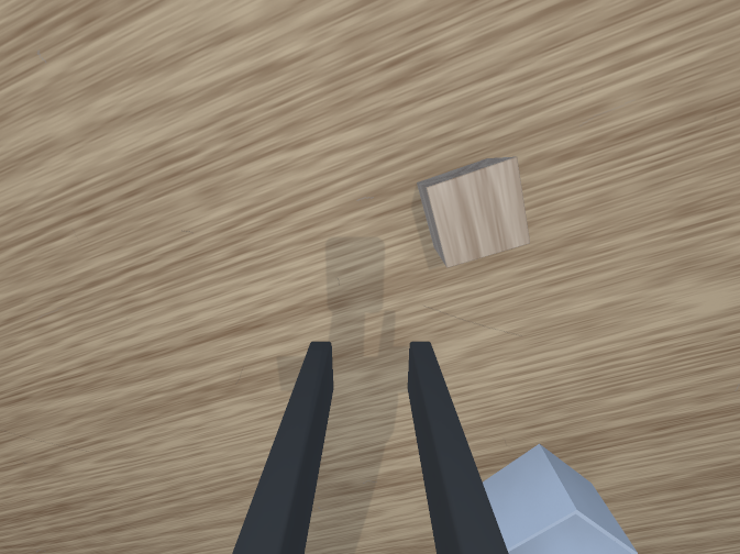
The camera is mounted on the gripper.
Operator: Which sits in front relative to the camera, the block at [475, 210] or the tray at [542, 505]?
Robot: The nearer one is the block.
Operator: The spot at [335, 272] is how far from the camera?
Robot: That's 181 millimeters.
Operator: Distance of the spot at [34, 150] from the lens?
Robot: Close to 162 millimeters.
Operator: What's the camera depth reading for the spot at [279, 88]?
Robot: The spot at [279, 88] sits about 148 millimeters away.
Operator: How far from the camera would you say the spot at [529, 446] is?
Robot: Looks like 224 millimeters.
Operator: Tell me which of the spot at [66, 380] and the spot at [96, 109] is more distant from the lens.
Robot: The spot at [66, 380] is further away.
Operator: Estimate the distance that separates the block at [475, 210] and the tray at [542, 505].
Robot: The distance is about 203 millimeters.
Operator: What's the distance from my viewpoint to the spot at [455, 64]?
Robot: The spot at [455, 64] sits about 142 millimeters away.
